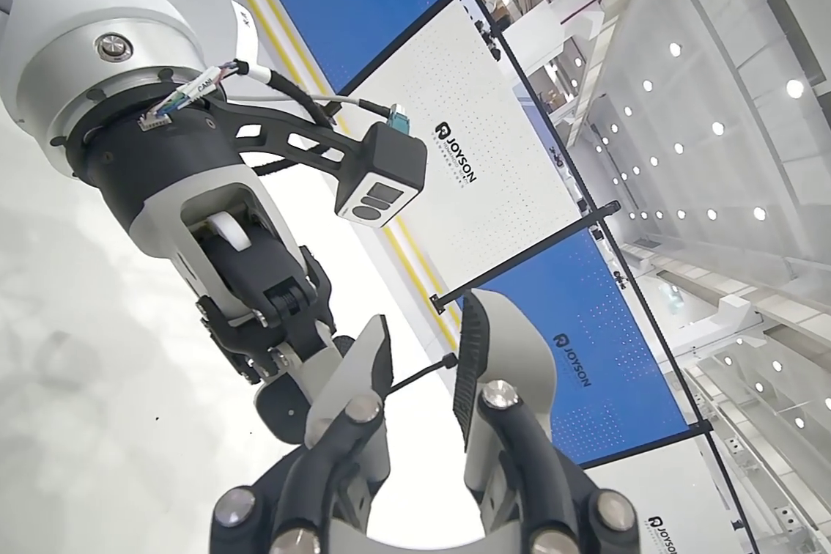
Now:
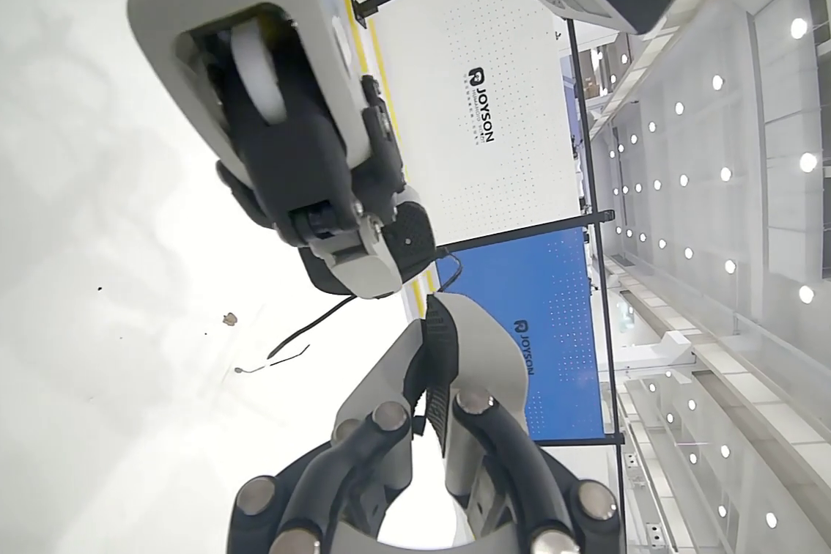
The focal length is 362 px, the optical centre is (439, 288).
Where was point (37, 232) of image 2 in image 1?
[94, 387]
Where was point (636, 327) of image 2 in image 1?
[687, 304]
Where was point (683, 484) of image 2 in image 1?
[798, 453]
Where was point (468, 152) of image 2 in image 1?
[456, 196]
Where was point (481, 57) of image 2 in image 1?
[442, 112]
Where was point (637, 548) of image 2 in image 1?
[774, 539]
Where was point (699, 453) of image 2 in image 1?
[804, 414]
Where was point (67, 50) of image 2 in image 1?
[85, 239]
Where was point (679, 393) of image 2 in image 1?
[759, 357]
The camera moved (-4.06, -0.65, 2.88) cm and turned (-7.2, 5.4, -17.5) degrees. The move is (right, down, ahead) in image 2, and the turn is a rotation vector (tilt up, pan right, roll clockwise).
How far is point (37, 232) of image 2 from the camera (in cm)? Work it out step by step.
Match in image 1: (94, 387)
Lens distortion: too large to triangulate
Depth by eye ≈ 18.6 cm
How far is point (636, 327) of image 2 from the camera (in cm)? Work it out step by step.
Match in image 1: (687, 304)
Lens distortion: small
Corrected for the turn = (687, 304) rotated by (7.2, -5.4, 17.5) degrees = (630, 324)
Parallax in x = 630 − 636 = -6 px, too small to triangulate
Depth by eye ≈ 560.6 cm
